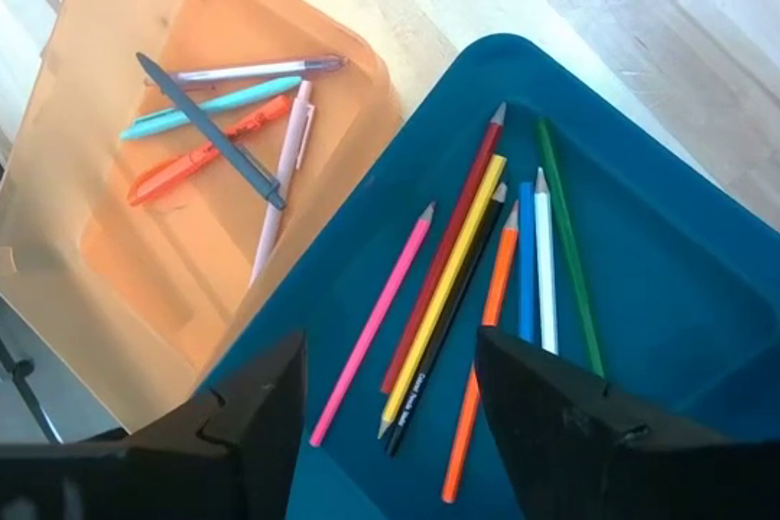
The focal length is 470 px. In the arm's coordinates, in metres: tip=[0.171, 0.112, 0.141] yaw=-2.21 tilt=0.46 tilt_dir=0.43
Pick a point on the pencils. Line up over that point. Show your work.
Pencils: pixel (461, 285)
Going straight down, the gripper lands at: (479, 259)
Error right in the picture ≈ -0.009 m
Error up in the picture ≈ -0.015 m
Picture right, in the arm's axes = (cos(yaw), sin(yaw)) = (cos(-2.21), sin(-2.21)) = (-0.597, -0.803)
Picture up, in the arm's axes = (-sin(yaw), cos(yaw)) = (0.803, -0.597)
Move = error right * picture right + error up * picture up = -0.009 * (-0.597, -0.803) + (-0.015) * (0.803, -0.597) = (-0.007, 0.016) m
Target = tip + move = (0.171, 0.112) + (-0.007, 0.016) = (0.164, 0.128) m
Distance to move = sqrt((-0.007)^2 + 0.016^2) = 0.017 m
Lined up already (within 0.02 m)? 0.017 < 0.02, so yes
